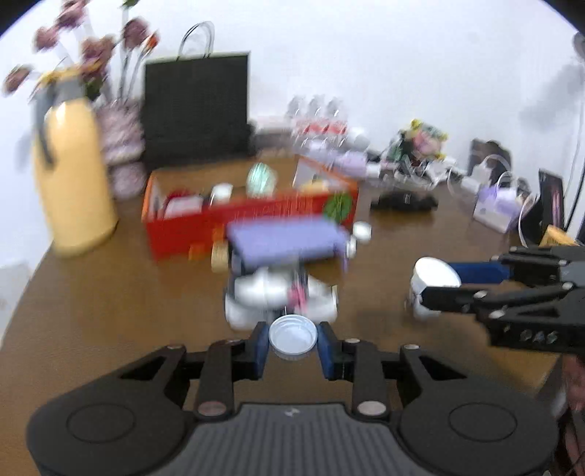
Input: What's the extra depth of the spot at (344, 95) beyond the spot at (487, 301)?
Output: 580 millimeters.
Input: what is distance of the spot at (340, 259) to the camera
Output: 368 millimeters.
Input: Which is closer to where the photo was taken from, the spot at (316, 129) or the spot at (501, 110)?
Output: The spot at (316, 129).
Input: Depth reading at the spot at (487, 368)?
Output: 218 millimeters.
